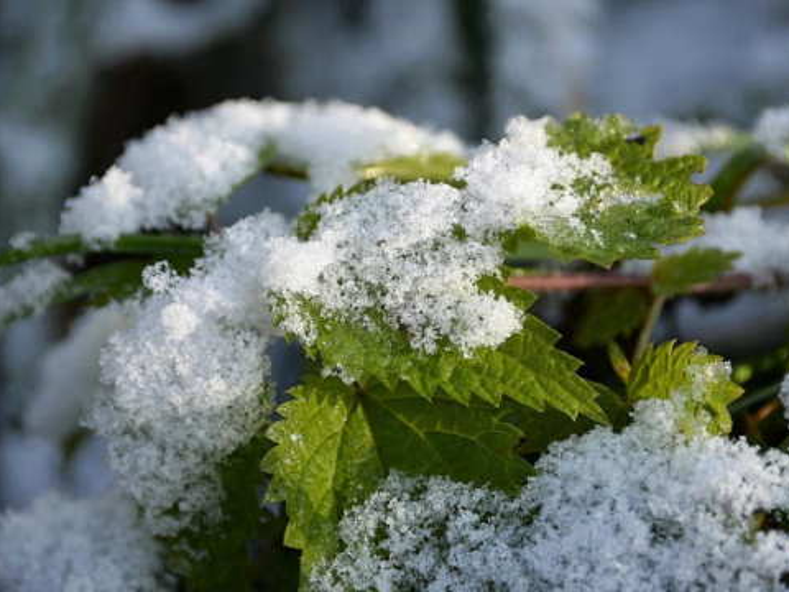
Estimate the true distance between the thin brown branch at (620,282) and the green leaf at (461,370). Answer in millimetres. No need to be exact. 60 mm
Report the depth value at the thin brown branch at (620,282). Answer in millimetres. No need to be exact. 244 mm
